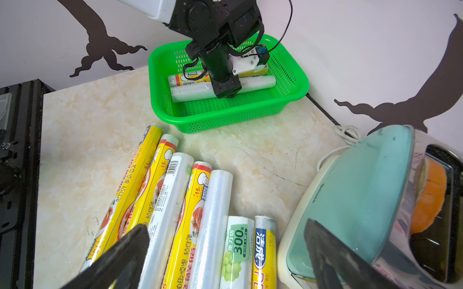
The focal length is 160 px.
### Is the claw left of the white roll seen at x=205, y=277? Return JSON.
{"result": false}

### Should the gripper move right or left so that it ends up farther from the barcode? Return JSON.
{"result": "right"}

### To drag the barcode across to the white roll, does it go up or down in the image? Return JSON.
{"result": "down"}

